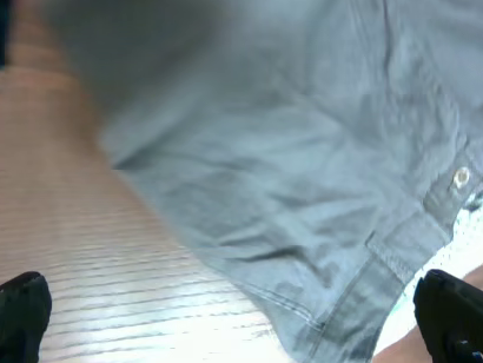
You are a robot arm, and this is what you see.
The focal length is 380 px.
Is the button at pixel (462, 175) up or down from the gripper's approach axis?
down
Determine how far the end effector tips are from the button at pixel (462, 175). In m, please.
0.28 meters
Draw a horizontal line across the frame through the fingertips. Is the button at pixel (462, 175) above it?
yes
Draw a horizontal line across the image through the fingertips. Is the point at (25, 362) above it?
no
